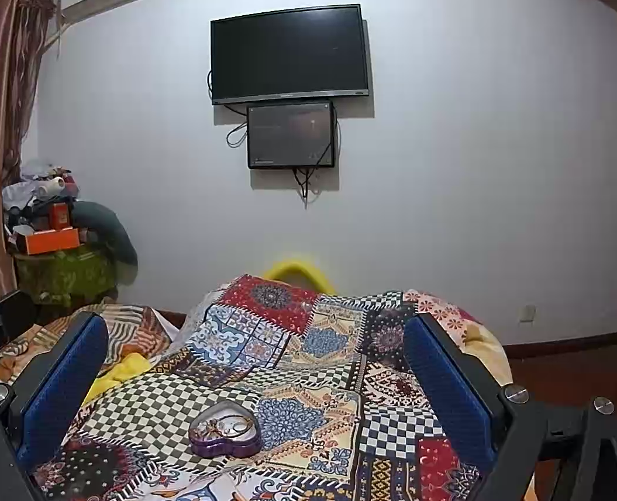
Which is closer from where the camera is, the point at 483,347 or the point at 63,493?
the point at 63,493

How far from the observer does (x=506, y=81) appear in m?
1.38

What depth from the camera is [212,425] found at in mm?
464

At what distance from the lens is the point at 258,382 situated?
0.65 meters

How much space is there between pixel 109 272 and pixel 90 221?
0.35m

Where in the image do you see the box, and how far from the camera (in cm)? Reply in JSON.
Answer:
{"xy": [224, 431], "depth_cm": 45.8}

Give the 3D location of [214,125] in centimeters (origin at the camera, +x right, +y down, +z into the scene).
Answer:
(-44.9, -60.7, 163.8)

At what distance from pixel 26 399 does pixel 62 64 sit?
2.50 m

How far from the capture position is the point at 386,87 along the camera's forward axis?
4.872 feet

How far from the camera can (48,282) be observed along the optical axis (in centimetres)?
145.9

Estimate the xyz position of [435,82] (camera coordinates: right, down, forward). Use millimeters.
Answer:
(601, -734, 1445)

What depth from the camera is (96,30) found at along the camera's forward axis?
5.262ft

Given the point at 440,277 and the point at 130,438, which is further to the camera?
the point at 440,277

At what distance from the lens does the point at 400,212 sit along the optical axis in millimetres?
1607

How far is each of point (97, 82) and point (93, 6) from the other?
527 mm

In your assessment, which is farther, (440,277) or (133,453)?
(440,277)

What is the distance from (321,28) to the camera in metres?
1.39

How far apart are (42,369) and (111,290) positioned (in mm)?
2078
